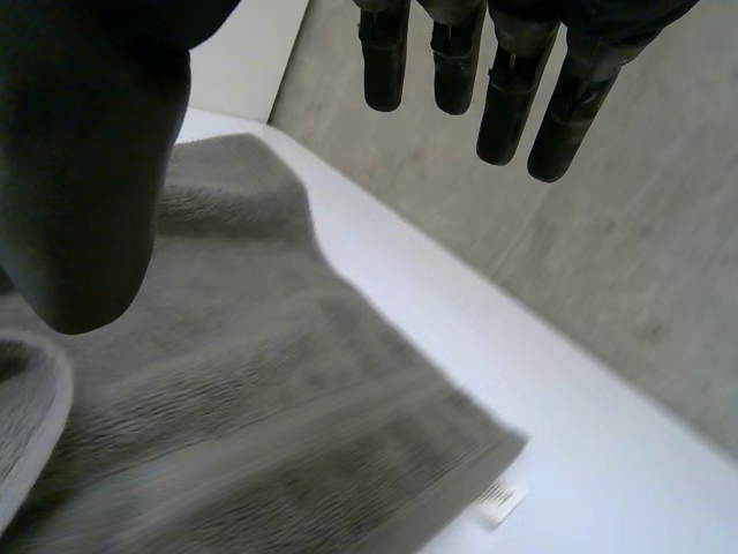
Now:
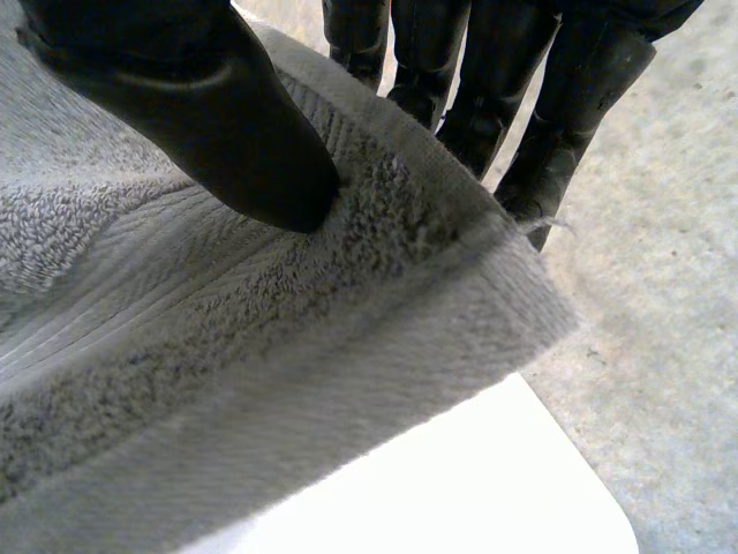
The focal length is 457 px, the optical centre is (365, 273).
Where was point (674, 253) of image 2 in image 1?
out of view
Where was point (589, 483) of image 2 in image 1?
out of view
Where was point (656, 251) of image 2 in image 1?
out of view
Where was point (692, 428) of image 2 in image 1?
out of view
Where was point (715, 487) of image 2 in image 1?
out of view
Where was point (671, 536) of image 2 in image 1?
out of view
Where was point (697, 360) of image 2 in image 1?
out of view
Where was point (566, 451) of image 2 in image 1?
out of view
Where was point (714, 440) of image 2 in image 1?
out of view
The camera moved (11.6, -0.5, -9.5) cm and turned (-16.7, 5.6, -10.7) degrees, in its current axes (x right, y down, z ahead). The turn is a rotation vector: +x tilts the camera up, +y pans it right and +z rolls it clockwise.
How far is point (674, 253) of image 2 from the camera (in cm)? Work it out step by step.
In image 1: out of view, so can't triangulate
Depth ≈ 54.1 cm
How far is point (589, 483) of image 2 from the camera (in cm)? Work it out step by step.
In image 1: out of view, so can't triangulate
Depth ≈ 62.1 cm
